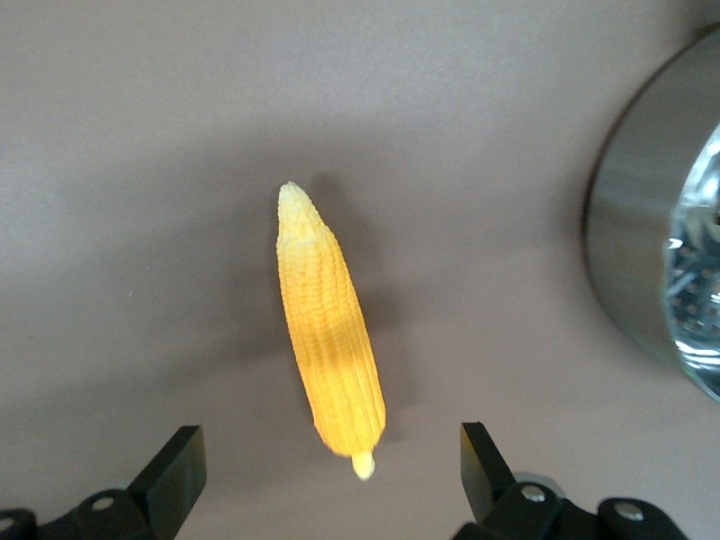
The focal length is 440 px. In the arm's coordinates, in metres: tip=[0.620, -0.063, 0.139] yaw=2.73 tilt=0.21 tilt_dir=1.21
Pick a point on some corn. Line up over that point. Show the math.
Corn: at (326, 325)
Where the gripper would land: (341, 314)
Offset right in the image ~ -0.008 m
Offset up in the image ~ -0.006 m
Image right, in the arm's axes = (cos(yaw), sin(yaw)) = (cos(2.73), sin(2.73)) = (-0.916, 0.400)
Image up, in the arm's axes = (-sin(yaw), cos(yaw)) = (-0.400, -0.916)
Move = offset right * image right + offset up * image up = -0.008 * (-0.916, 0.400) + (-0.006) * (-0.400, -0.916) = (0.010, 0.002) m
New position = tip + move = (0.620, -0.063) + (0.010, 0.002) = (0.630, -0.061) m
Length of the move = sqrt(0.010**2 + 0.002**2) = 0.010 m
Lined up before moving (within 0.02 m)? 0.010 < 0.02, so yes
